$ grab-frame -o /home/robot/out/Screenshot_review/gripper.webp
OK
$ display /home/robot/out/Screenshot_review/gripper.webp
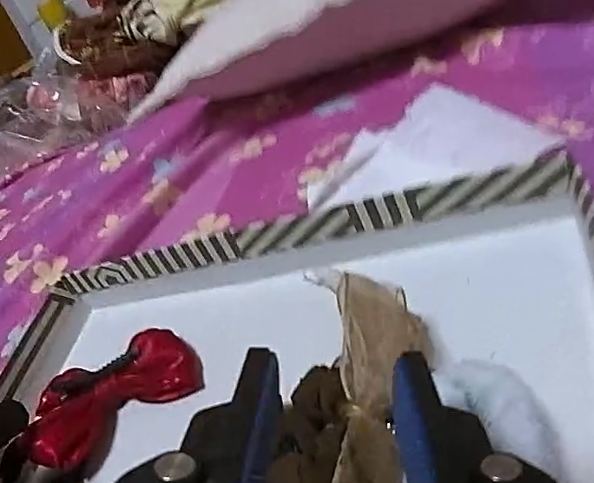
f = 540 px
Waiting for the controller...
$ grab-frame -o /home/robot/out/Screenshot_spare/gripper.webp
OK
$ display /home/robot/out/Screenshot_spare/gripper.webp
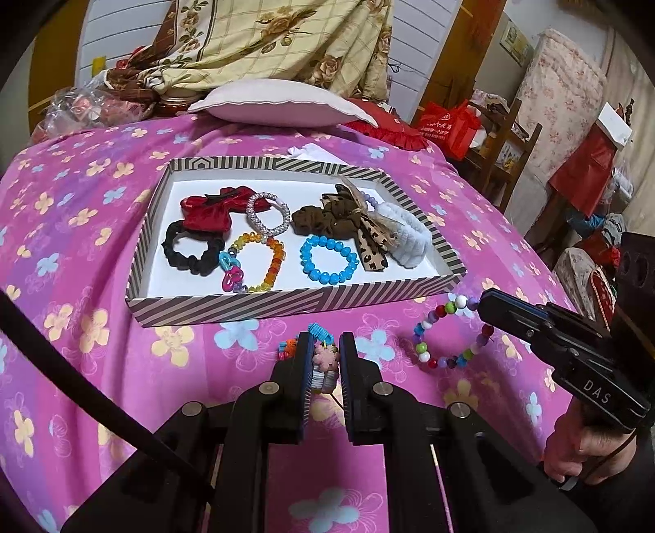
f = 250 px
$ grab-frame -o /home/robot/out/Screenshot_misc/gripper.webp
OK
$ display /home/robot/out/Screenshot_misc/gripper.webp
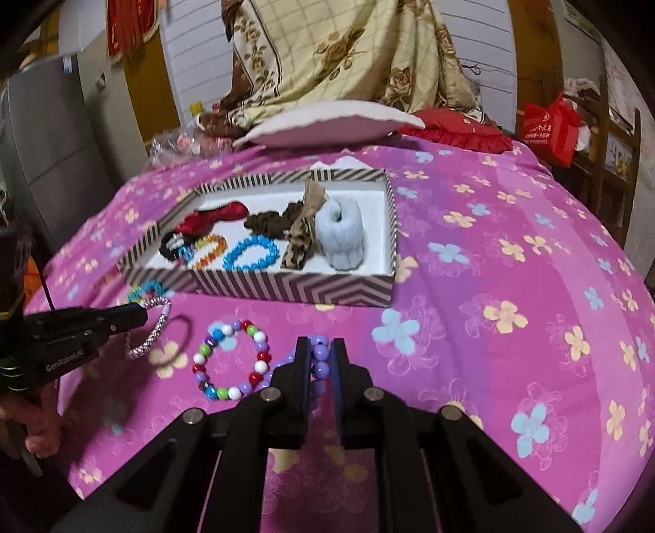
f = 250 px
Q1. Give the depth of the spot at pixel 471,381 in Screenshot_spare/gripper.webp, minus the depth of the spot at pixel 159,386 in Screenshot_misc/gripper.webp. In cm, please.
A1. 3.8

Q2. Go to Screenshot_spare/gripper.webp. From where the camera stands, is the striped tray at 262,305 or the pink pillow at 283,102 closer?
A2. striped tray

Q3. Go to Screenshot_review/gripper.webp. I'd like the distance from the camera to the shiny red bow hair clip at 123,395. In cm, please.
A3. 26.6

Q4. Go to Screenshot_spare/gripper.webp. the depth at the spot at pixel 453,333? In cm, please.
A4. 24.3

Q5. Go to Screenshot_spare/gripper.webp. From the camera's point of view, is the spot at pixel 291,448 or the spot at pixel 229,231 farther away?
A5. spot at pixel 229,231

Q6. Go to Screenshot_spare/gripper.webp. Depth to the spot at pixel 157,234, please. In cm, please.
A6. 21.1

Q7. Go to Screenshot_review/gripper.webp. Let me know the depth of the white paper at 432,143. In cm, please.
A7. 32.9

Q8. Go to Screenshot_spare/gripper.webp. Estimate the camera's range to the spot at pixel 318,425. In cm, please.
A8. 15.1

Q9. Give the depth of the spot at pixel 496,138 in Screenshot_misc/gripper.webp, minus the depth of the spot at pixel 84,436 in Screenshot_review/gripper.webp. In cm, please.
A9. 22.4

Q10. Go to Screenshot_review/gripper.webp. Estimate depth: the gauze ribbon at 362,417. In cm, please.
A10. 16.8

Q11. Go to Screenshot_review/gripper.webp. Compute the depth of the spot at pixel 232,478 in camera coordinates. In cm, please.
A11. 7.9

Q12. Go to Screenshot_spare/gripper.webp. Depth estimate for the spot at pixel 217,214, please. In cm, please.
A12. 23.0

